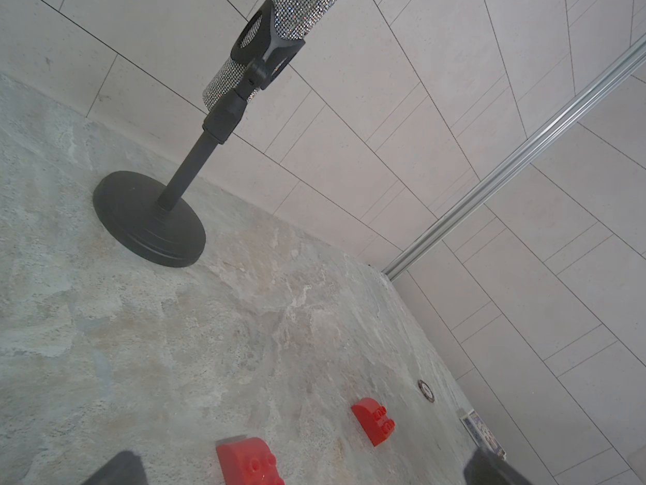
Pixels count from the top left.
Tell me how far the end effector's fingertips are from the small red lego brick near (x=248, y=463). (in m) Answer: approximately 0.159 m
